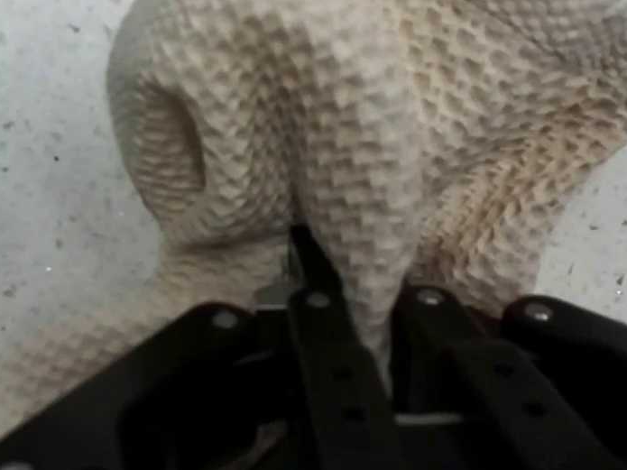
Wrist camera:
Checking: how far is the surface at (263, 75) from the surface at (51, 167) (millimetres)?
70 mm

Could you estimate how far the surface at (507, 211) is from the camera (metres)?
Approximately 0.166 m.

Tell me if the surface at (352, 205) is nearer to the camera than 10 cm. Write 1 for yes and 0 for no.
0

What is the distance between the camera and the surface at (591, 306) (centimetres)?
The depth is 20.7 cm.

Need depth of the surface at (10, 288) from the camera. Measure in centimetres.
It's roughly 18.0 cm from the lens.

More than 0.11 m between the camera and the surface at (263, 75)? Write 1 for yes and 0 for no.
1

